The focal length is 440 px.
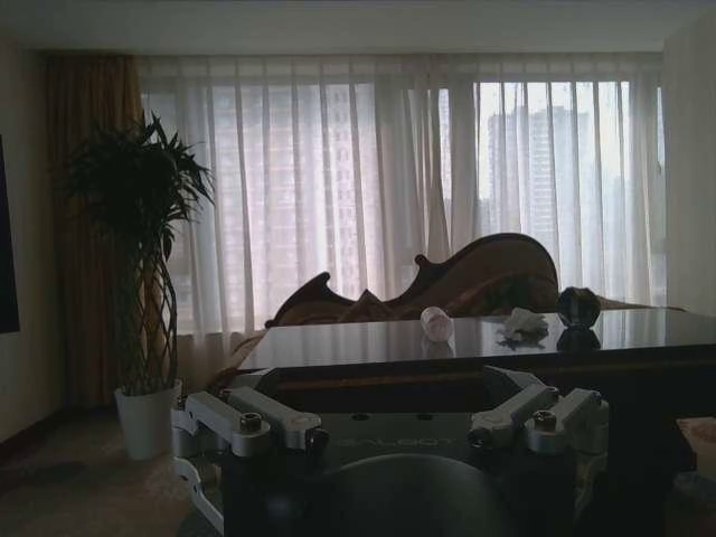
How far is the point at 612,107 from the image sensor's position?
10.465 feet

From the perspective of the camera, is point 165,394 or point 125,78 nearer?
point 165,394

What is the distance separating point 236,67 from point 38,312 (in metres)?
1.996

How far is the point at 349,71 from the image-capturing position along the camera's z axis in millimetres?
3017

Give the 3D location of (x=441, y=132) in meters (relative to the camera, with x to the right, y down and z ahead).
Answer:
(0.578, -0.984, 3.110)

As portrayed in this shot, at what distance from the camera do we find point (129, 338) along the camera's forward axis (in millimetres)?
2298

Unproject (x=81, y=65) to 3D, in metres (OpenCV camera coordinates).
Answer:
(-1.737, -1.286, 2.725)

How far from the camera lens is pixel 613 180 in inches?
126.41

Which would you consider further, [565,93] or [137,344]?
[565,93]

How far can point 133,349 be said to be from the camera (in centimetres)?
233.1

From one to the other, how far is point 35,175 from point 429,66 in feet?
8.615

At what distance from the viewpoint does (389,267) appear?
3.114 meters

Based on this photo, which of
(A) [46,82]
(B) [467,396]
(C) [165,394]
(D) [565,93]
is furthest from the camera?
(D) [565,93]

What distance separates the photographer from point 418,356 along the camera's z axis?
87.6 cm

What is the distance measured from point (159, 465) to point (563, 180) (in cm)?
312.7

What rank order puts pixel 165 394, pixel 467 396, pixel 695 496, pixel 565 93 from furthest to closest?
1. pixel 565 93
2. pixel 165 394
3. pixel 695 496
4. pixel 467 396

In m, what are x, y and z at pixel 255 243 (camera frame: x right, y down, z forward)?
(-0.716, -0.196, 3.036)

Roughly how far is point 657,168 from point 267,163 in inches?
112.25

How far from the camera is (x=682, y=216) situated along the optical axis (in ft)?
8.507

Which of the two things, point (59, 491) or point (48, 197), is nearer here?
point (59, 491)

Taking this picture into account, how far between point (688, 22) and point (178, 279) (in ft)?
11.494

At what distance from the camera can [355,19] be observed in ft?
7.797

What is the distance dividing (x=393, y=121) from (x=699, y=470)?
2566mm
